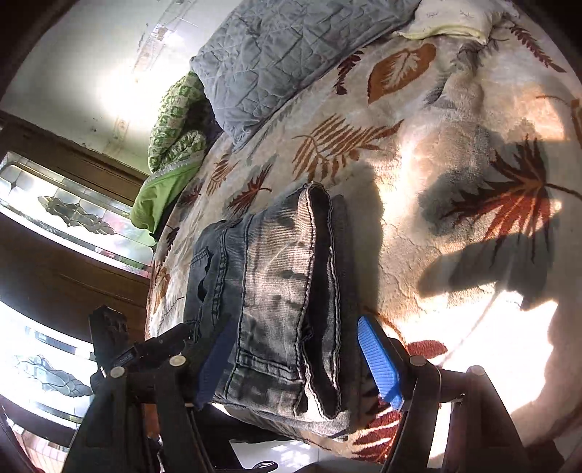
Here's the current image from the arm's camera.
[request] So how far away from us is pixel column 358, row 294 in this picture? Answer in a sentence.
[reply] The depth of pixel column 358, row 294 is 15.8 cm.
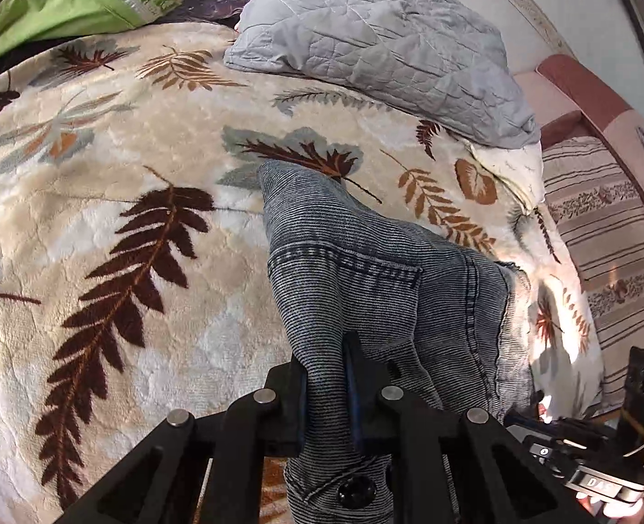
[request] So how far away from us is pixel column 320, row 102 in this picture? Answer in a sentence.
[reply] The depth of pixel column 320, row 102 is 33.6 cm.
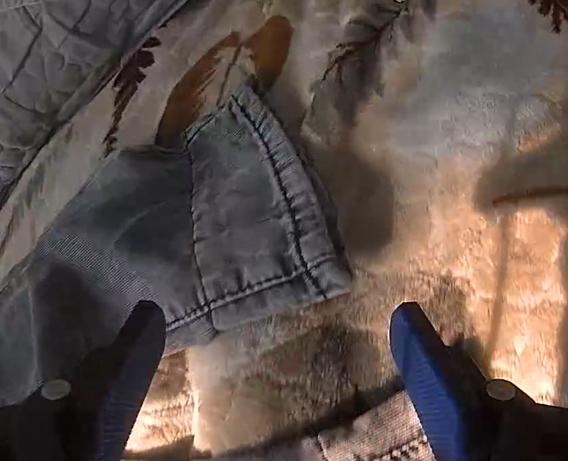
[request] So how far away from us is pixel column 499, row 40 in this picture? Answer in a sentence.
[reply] The depth of pixel column 499, row 40 is 18.2 cm.
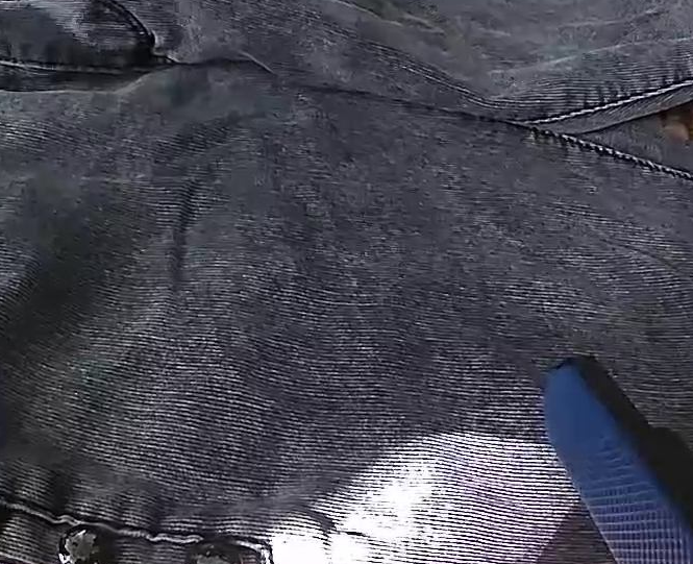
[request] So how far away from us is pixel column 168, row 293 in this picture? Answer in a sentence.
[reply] The depth of pixel column 168, row 293 is 18.1 cm.
